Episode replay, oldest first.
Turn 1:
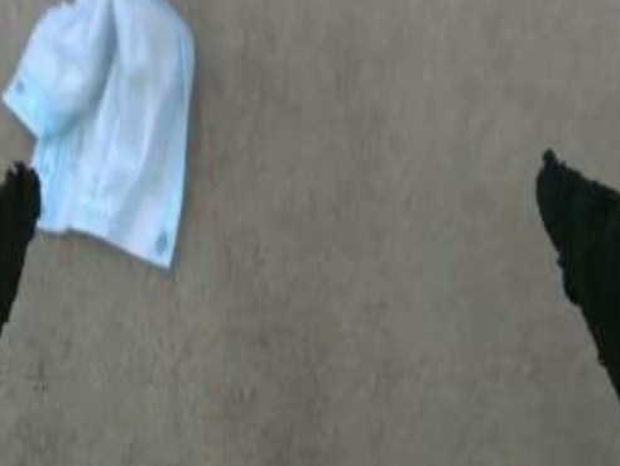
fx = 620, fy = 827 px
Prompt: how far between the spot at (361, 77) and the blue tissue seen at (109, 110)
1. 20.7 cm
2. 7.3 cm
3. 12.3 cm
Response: 3

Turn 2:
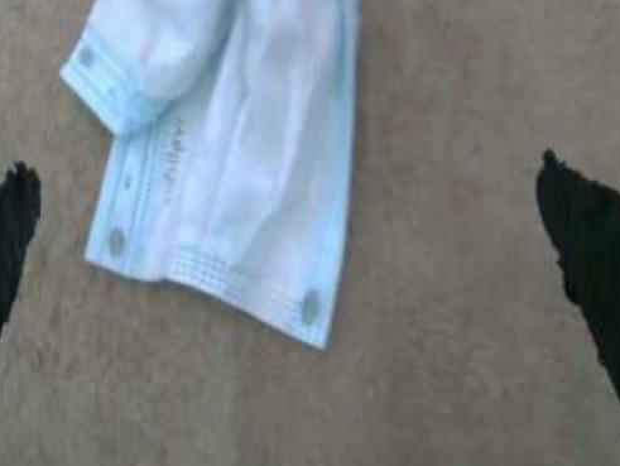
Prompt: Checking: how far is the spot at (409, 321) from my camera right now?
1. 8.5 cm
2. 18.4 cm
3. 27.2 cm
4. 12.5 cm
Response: 2

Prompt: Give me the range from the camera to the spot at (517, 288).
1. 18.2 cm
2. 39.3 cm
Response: 1

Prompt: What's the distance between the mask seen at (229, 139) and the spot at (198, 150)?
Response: 1.0 cm

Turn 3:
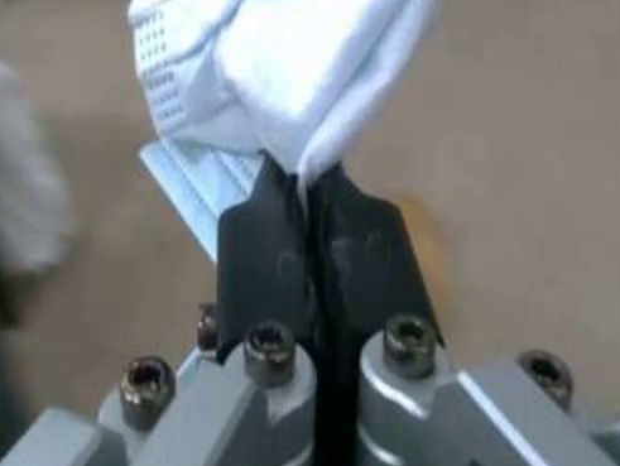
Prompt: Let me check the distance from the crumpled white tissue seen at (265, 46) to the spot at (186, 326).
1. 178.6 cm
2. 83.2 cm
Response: 2

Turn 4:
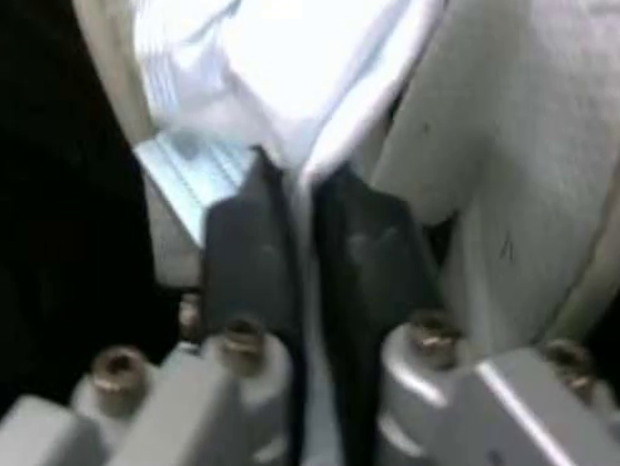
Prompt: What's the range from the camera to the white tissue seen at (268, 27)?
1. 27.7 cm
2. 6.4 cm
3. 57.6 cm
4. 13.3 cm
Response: 4

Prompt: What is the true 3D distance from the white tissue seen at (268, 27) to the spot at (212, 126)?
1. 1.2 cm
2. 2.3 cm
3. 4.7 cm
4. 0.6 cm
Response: 2

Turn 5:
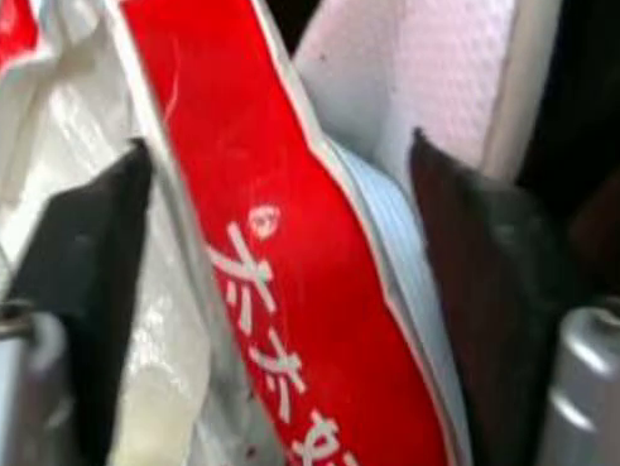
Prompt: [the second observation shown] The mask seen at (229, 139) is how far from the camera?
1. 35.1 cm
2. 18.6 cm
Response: 2

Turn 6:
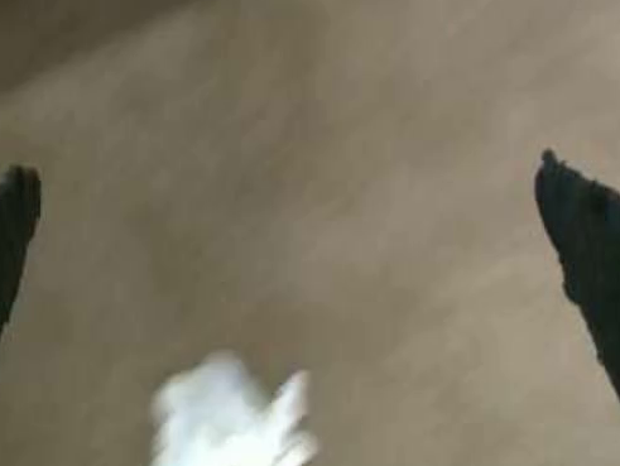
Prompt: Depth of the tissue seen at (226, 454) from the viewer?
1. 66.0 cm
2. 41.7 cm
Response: 2

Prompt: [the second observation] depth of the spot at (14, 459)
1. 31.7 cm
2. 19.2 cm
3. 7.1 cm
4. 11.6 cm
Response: 2

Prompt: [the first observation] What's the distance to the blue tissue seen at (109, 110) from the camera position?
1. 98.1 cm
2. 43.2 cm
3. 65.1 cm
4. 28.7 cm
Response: 4

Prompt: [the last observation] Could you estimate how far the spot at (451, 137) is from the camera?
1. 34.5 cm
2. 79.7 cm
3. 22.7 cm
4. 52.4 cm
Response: 4

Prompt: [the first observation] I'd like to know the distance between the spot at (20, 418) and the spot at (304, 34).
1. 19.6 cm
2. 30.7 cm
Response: 1

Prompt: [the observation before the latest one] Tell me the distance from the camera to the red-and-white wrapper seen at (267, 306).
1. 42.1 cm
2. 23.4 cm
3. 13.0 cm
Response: 3

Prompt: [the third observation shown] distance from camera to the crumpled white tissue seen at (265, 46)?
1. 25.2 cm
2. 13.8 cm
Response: 2

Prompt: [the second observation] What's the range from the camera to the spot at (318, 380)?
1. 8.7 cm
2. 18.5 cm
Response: 2

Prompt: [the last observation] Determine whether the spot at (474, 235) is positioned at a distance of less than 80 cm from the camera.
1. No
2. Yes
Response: 2

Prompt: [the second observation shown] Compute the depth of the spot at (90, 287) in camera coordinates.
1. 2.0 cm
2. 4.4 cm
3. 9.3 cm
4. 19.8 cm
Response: 4

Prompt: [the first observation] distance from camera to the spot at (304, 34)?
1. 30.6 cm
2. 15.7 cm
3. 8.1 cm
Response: 1

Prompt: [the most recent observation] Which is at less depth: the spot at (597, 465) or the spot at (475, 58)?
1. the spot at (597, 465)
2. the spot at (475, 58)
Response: 1

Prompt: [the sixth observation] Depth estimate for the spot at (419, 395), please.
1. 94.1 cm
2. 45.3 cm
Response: 2

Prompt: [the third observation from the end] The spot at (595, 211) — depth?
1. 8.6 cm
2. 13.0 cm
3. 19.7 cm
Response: 2

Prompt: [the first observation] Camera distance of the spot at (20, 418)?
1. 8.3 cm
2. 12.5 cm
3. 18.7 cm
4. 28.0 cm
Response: 4

